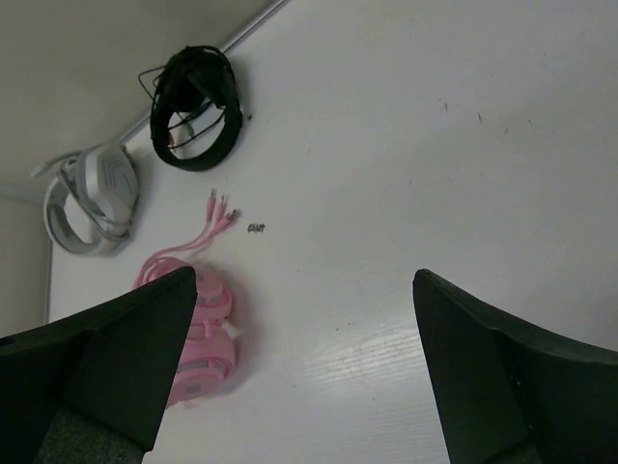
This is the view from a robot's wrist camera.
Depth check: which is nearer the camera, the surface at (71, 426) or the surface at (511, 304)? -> Closer: the surface at (71, 426)
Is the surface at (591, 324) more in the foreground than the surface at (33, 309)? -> yes
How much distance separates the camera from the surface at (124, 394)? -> The surface at (124, 394) sits about 96 mm away.
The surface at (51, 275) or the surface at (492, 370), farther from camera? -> I'd go with the surface at (51, 275).
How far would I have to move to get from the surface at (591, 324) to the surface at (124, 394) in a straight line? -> I get 308 mm.
